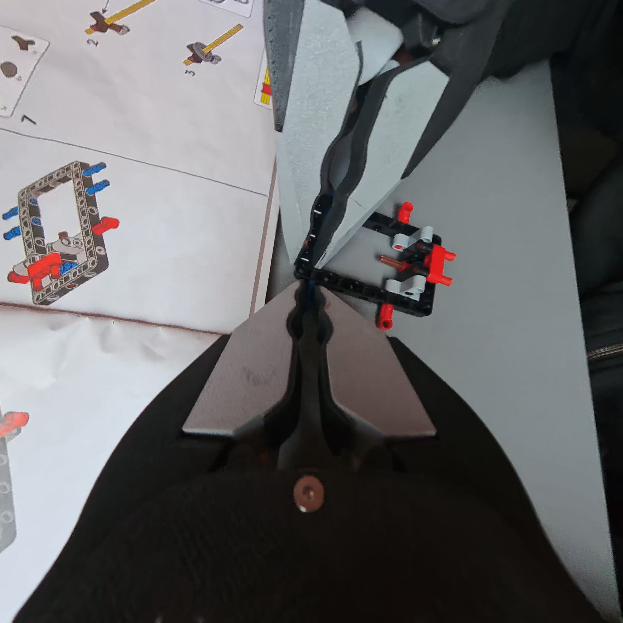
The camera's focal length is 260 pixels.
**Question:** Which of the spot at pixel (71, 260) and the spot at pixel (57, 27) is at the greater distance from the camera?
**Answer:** the spot at pixel (57, 27)

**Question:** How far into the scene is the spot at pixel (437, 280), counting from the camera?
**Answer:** 15.2 centimetres

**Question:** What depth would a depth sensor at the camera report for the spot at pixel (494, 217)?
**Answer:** 20.7 centimetres

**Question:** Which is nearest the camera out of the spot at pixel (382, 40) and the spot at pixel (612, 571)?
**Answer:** the spot at pixel (382, 40)

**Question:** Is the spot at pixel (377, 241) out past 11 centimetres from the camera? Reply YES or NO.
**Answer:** YES

